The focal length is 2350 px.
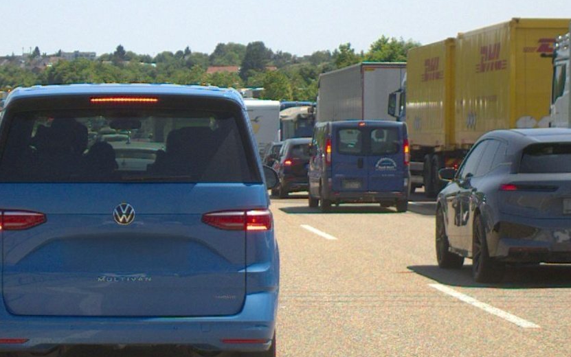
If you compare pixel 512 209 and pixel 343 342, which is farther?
pixel 512 209

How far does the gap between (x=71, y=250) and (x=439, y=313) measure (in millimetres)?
7789

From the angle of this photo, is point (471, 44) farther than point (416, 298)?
Yes

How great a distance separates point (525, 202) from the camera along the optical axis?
25054 millimetres

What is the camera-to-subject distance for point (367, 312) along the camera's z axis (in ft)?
69.8

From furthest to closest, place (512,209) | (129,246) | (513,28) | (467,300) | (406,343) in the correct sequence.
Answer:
1. (513,28)
2. (512,209)
3. (467,300)
4. (406,343)
5. (129,246)

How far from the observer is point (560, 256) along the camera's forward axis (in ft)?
81.5

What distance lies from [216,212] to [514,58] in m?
37.8

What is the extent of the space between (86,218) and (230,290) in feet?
3.09

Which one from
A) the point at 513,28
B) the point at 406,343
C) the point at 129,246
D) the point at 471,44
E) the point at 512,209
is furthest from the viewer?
the point at 471,44

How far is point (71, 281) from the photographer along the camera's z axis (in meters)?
13.7

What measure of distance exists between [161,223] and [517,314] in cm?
811

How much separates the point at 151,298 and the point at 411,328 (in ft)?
19.9

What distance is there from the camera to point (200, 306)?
13757mm

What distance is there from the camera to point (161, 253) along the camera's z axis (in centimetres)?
1376

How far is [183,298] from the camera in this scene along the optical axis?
45.2 feet

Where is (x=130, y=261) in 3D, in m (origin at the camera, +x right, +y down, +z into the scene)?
(-0.91, 0.49, 13.75)

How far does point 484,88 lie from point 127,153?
4153cm

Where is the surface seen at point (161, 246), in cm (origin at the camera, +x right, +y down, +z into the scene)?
(-73, 39, 1377)

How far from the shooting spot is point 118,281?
1367 centimetres

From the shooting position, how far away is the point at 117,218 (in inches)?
540

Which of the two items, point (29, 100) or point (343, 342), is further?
point (343, 342)

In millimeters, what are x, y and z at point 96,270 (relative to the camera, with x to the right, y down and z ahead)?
(-1105, 534, 13752)
